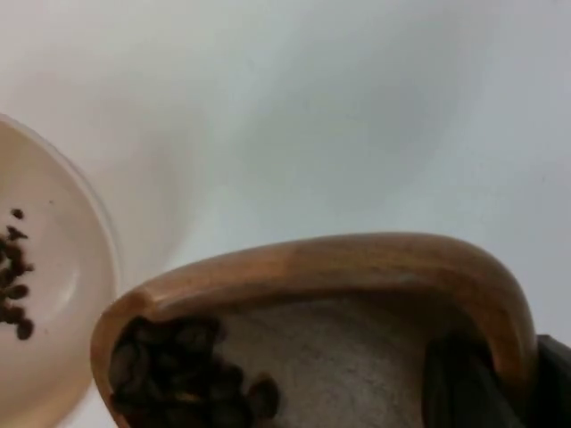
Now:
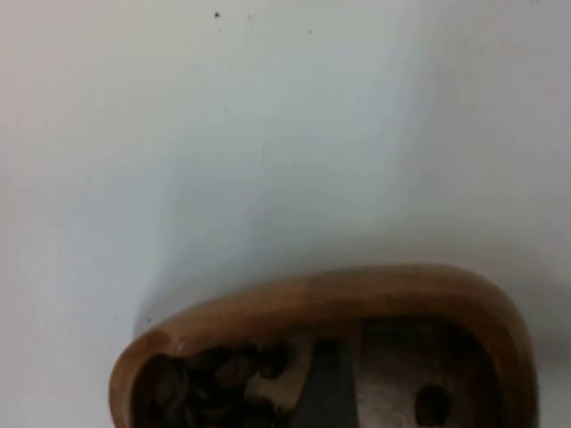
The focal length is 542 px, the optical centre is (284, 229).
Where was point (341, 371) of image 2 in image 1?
on the gripper
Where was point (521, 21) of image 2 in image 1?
out of view
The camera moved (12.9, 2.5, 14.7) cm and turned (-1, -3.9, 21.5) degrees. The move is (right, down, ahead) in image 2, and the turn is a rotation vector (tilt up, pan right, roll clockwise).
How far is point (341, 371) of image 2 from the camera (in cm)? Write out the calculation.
In image 1: it moves with the camera, so can't triangulate
Estimated depth ≈ 10.0 cm
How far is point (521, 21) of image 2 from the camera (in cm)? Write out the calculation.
In image 1: out of view, so can't triangulate
Estimated depth ≈ 12.7 cm
